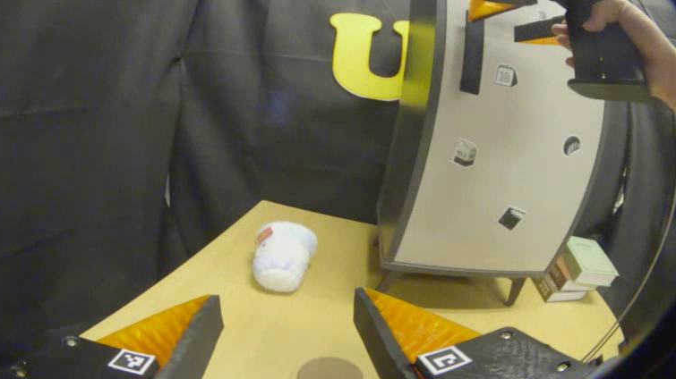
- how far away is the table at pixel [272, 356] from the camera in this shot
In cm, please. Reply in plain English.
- The table at pixel [272, 356] appears at a camera distance of 36.9cm.
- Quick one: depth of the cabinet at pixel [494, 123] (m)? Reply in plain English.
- In this image, the depth of the cabinet at pixel [494, 123] is roughly 0.374m.
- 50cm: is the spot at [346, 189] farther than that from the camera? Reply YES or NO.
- YES
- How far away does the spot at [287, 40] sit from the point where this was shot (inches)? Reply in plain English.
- In camera coordinates, the spot at [287, 40] has a depth of 30.4in.
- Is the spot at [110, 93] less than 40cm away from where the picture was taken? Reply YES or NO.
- NO
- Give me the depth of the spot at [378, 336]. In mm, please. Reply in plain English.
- The camera sees the spot at [378, 336] at a depth of 113mm.
